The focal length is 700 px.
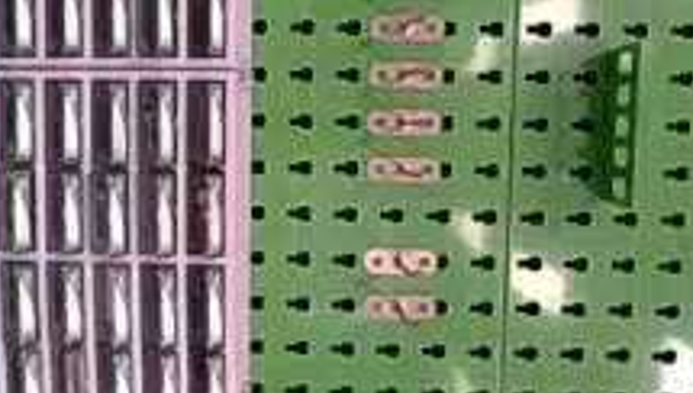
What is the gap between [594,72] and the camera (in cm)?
76.0

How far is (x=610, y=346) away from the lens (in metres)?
0.785

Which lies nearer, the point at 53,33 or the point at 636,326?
the point at 53,33

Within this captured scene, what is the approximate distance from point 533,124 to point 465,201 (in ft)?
0.379

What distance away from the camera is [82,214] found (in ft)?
1.950

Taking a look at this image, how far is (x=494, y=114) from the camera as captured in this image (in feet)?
2.469

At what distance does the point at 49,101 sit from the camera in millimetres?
584

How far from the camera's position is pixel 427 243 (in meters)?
0.765

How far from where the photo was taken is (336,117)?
2.453 feet

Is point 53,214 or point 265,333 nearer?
point 53,214

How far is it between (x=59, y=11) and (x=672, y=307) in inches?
27.42

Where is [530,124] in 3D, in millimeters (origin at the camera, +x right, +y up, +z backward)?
(198, 80, -780)

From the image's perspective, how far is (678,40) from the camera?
0.751m

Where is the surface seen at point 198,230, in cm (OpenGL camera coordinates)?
(-13.1, -3.0, -60.2)

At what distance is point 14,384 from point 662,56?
723mm

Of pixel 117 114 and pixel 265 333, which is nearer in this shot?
pixel 117 114

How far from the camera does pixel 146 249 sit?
0.600 metres

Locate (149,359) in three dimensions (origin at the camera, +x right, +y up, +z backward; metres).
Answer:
(-0.177, -0.146, -0.614)

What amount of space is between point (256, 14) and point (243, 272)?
10.74 inches

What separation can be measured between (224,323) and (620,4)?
20.48 inches

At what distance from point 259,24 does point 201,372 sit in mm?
367
